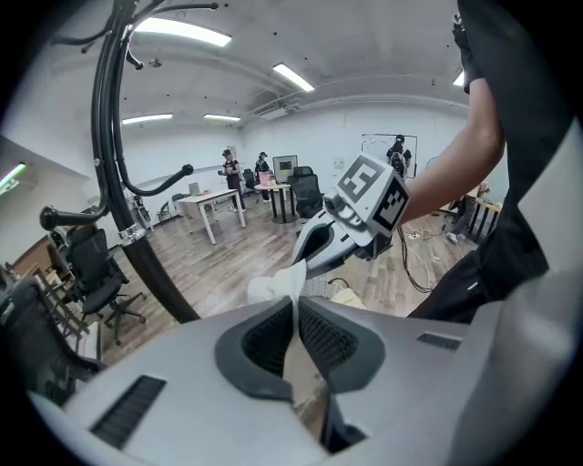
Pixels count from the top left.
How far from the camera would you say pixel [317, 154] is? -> 385.5 cm
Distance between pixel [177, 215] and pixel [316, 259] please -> 548.9 cm
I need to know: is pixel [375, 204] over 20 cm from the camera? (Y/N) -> N
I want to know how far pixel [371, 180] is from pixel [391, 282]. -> 143.8 cm
